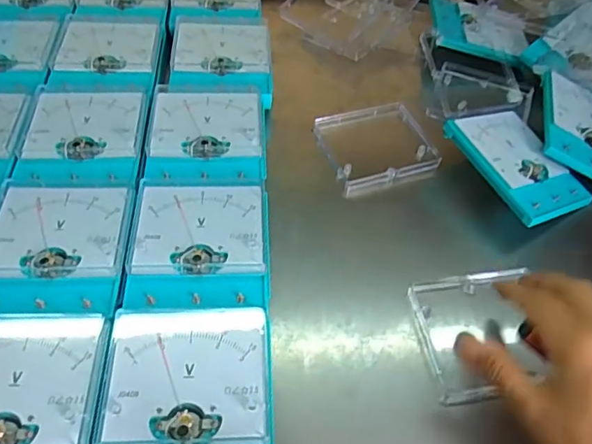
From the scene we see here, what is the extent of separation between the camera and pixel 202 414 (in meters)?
0.301

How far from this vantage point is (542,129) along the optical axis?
0.478 metres

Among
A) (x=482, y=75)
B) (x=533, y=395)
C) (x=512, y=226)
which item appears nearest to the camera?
(x=533, y=395)

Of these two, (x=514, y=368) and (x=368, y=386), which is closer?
(x=514, y=368)

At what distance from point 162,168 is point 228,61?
0.488ft

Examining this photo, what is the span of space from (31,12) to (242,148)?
302mm

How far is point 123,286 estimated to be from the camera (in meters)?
0.351

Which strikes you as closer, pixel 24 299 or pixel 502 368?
pixel 502 368

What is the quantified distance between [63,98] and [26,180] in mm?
98

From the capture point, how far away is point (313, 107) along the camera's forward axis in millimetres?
526

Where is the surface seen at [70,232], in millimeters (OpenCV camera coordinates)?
(-165, 8, 371)

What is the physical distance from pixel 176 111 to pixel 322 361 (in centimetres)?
25.1

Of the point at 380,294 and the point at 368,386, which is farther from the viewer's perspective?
the point at 380,294

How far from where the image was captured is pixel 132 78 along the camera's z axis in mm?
483

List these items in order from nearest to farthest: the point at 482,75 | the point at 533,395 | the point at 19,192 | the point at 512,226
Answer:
the point at 533,395, the point at 19,192, the point at 512,226, the point at 482,75

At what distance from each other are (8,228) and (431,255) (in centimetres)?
32.7

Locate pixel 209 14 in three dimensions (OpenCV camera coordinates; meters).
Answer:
(-0.095, -0.227, 0.556)

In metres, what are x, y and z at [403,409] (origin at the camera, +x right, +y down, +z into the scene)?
(0.072, 0.125, 0.345)

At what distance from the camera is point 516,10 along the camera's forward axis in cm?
57.5

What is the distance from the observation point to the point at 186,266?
0.362 metres

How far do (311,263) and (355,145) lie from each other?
14.4 cm

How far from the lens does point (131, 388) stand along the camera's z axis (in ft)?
1.002

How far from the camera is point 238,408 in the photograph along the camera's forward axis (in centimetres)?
30.3
